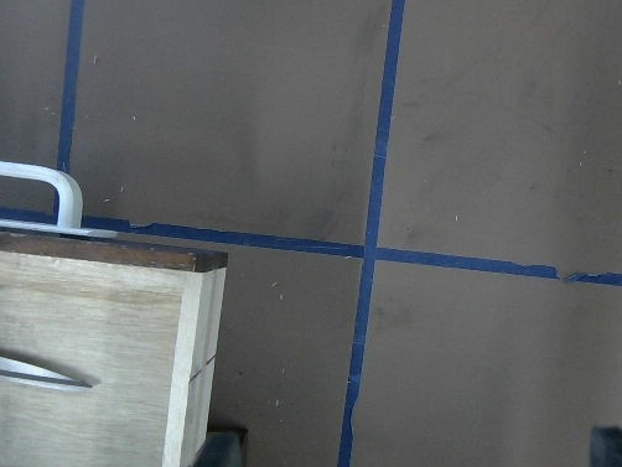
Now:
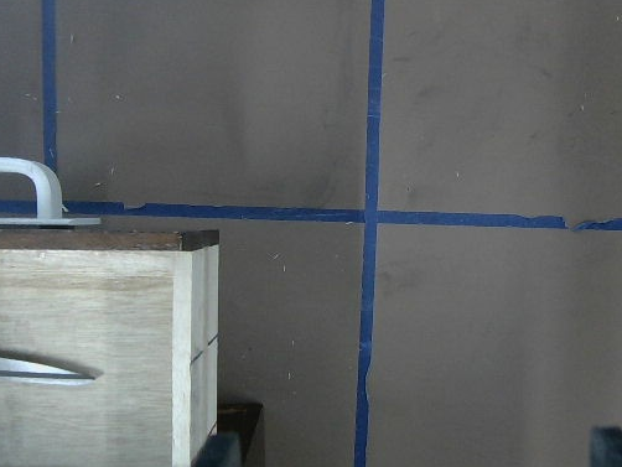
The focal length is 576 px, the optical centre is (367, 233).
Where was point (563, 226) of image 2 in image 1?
[554, 276]
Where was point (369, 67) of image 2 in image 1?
[381, 110]
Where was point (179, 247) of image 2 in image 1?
[192, 268]
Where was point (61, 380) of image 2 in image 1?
[58, 385]
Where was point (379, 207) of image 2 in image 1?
[378, 244]
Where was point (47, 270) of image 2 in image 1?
[57, 278]
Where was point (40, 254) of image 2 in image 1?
[55, 261]
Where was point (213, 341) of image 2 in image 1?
[211, 361]
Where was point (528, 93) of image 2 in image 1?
[529, 147]
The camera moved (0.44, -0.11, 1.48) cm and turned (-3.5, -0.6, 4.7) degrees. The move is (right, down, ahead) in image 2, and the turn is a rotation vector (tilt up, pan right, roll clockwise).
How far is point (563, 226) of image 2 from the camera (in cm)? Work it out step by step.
Same point in image 1: (554, 276)
Lens distortion: small
With the camera's turn undone = (554, 276) rotated by (3.5, 0.6, -4.7) degrees = (562, 225)
Parallax in x = 562 - 563 = -1 px, too small to triangulate
Depth by eye ≈ 45.2 cm
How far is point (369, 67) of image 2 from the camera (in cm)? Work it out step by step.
Same point in image 1: (381, 110)
Lens distortion: small
With the camera's turn undone = (381, 110) rotated by (3.5, 0.6, -4.7) degrees = (376, 72)
Parallax in x = 376 - 369 = 7 px, too small to triangulate
Depth by eye ≈ 43.1 cm
